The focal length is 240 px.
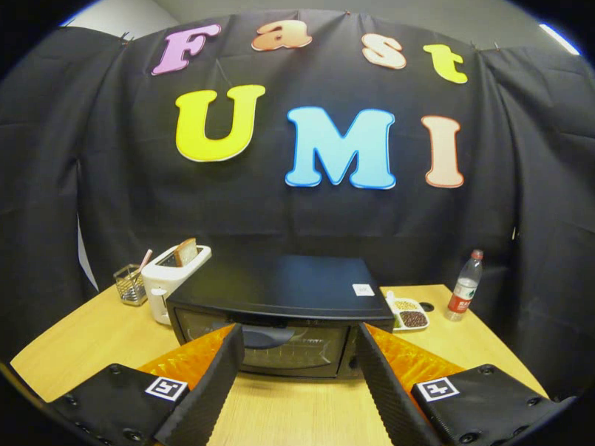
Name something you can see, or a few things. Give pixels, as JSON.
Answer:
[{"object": "wooden bench", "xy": [300, 419]}]

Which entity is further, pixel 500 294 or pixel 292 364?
pixel 500 294

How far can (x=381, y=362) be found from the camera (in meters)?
0.092

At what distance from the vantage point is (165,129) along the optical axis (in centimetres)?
77.7

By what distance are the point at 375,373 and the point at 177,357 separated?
0.331 feet

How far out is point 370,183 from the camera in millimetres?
798

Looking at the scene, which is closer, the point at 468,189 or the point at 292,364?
the point at 292,364

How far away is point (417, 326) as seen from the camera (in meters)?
0.451

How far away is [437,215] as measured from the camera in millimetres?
805

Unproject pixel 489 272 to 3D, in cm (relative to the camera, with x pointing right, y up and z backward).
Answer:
(78.5, -22.1, -74.3)

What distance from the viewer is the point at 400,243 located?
0.822 meters

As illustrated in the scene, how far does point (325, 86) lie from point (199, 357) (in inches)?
37.40

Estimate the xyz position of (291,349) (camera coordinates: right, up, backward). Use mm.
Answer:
(-10, -202, -295)

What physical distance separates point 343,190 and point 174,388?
0.795 metres

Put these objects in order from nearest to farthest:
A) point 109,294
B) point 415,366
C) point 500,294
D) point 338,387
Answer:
point 415,366, point 338,387, point 109,294, point 500,294

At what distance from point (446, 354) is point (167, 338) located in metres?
0.582

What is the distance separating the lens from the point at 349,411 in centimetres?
24.9

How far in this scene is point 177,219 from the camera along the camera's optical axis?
0.822m
